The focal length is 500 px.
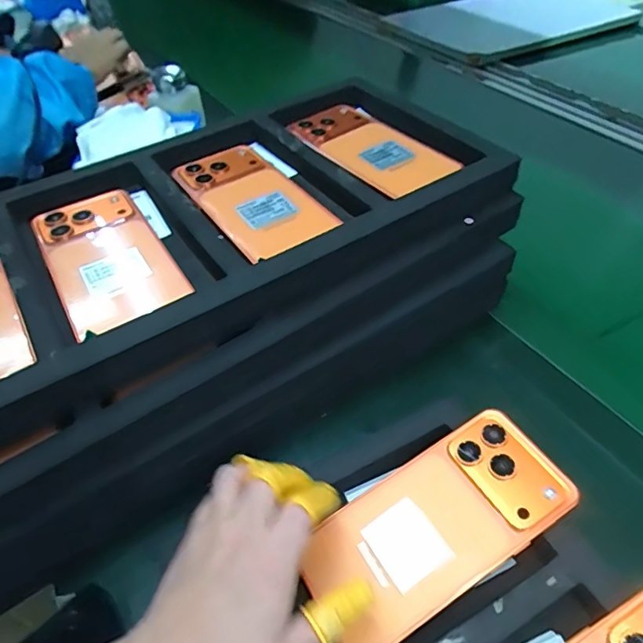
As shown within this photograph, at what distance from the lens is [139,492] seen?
0.303m

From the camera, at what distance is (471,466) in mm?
314

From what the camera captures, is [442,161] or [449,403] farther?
[442,161]

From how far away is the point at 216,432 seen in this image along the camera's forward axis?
32.0 centimetres

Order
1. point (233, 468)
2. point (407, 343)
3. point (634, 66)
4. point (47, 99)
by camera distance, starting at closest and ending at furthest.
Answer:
point (233, 468), point (407, 343), point (47, 99), point (634, 66)

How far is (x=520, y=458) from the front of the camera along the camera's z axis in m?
0.309

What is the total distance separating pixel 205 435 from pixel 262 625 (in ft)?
0.395

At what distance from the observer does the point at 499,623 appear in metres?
0.261

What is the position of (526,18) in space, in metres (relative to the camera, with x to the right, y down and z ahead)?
(0.483, -0.713, 1.170)

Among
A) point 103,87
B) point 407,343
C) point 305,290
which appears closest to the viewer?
point 305,290

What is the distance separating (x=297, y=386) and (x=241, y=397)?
4.2cm

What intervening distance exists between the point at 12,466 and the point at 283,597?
15.6 centimetres

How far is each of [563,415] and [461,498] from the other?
0.397 ft

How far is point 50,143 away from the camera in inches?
21.86

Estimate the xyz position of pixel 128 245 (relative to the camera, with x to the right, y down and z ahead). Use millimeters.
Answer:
(-142, -56, 366)

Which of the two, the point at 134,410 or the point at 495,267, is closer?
the point at 134,410

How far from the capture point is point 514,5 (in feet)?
3.862

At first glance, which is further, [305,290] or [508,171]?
[508,171]

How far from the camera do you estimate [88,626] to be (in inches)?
10.24

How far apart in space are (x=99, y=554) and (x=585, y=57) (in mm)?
1197

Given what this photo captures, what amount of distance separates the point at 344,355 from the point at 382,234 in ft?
0.293

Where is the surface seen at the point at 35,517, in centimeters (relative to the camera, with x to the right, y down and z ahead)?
(-15.6, 10.7, 27.1)

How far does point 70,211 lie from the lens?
1.278 ft
